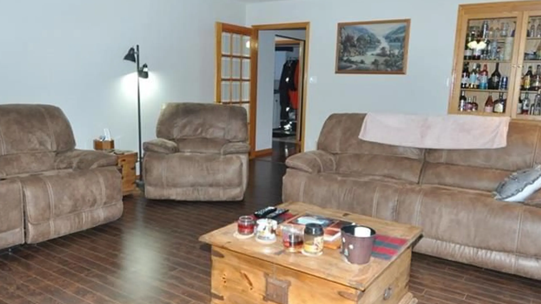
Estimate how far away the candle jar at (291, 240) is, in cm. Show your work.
Edge pixels: (292, 224), (292, 252)
True span ≈ 13.9 cm
Span in the image = 252 - 224 = 28 px
Focal length ≈ 430 px
Distance = focal length · true span / span in the image = 430 · 13.9 / 28 = 213.5 cm
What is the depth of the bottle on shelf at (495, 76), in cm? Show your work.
Edge pixels: (498, 62), (492, 89)
True span ≈ 33.6 cm
Span in the image = √((498 - 492)² + (89 - 62)²) = 28 px
Distance = focal length · true span / span in the image = 430 · 33.6 / 28 = 516.0 cm
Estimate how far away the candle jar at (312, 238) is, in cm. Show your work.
Edge pixels: (314, 222), (312, 255)
True span ≈ 15.4 cm
Span in the image = √((314 - 312)² + (255 - 222)²) = 33 px
Distance = focal length · true span / span in the image = 430 · 15.4 / 33 = 200.7 cm
